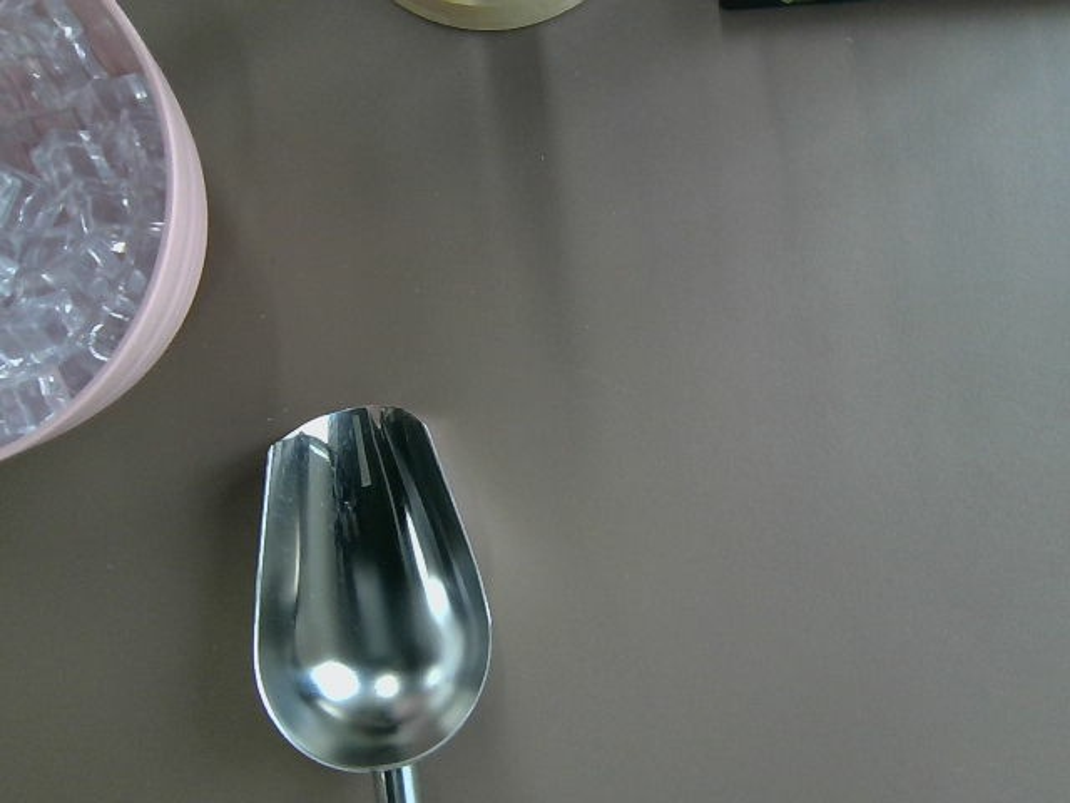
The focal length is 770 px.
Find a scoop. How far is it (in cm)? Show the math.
Location: (373, 618)
Edges: (372, 407), (372, 772)
Size in the image = 772 - 407 = 365 px
Actual size ~ 14.9 cm
Distance from the camera = focal length * actual size / size in the image = 770 * 14.9 / 365 = 31.4 cm
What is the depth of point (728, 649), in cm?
34.9
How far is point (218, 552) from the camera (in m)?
0.35
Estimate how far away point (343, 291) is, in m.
0.35
